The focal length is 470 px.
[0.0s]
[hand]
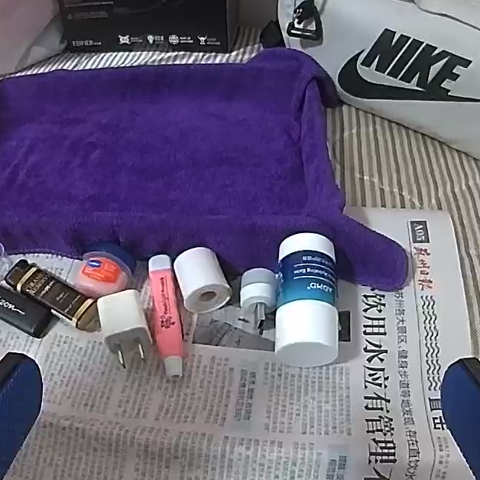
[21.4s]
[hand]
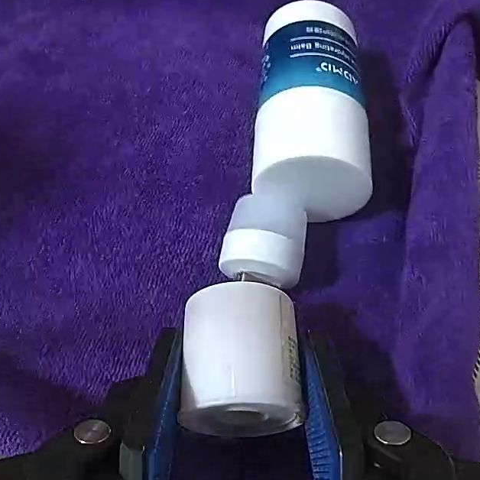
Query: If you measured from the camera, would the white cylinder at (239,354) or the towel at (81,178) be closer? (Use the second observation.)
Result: the white cylinder
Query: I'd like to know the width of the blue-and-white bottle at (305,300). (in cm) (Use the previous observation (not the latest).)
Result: roughly 3.5 cm
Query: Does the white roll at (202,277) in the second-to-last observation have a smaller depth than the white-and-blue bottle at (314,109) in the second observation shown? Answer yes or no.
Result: no
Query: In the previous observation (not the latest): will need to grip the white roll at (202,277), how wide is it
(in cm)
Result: roughly 2.9 cm
